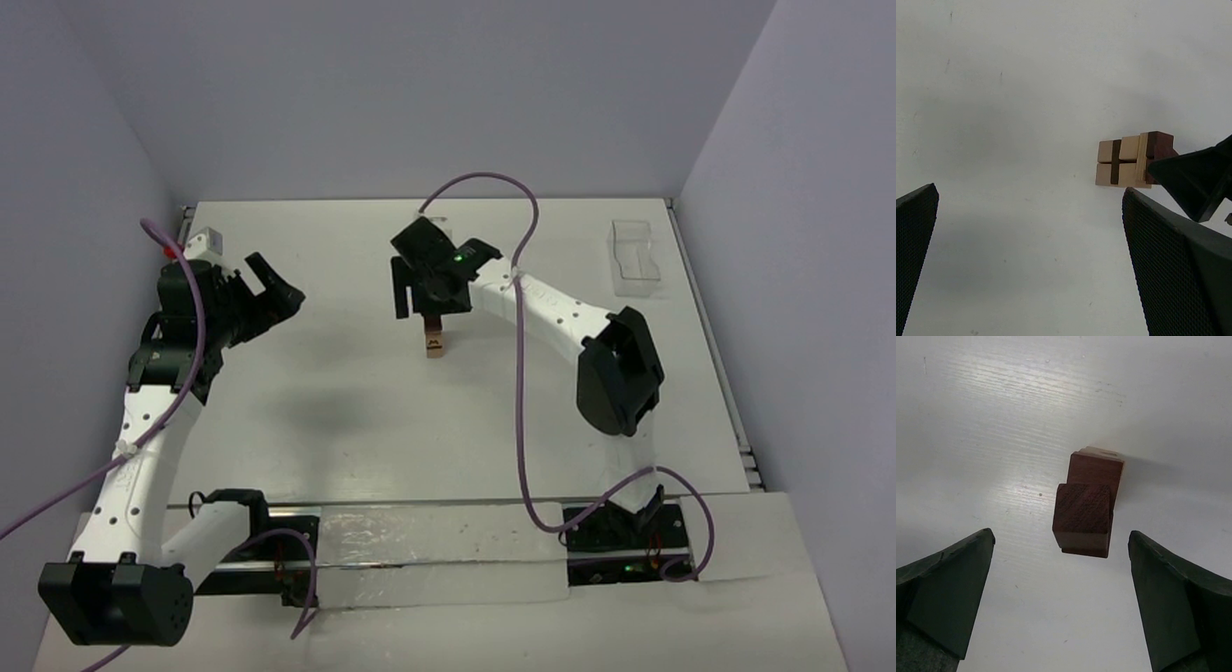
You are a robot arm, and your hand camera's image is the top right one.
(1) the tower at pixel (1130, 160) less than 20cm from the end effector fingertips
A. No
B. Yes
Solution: A. No
